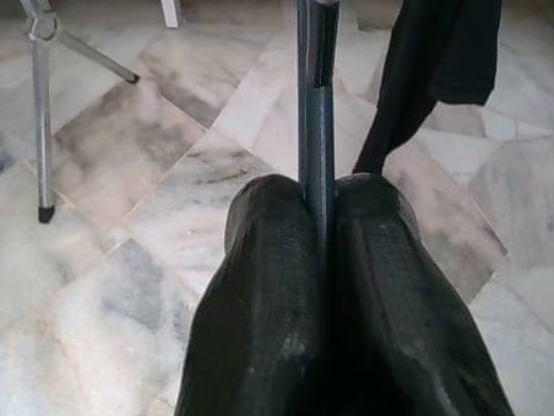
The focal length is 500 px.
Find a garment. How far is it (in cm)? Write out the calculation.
Pixel: (440, 59)
Opposite edges: (399, 12), (497, 36)
Apparent size = √((497 − 399)² + (36 − 12)²) = 101 px
Actual size ≈ 13.0 cm
Depth = focal length × actual size / apparent size = 500 × 13.0 / 101 = 64.4 cm
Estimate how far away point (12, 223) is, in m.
1.016
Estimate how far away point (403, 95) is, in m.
0.689
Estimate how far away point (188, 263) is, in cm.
95.1
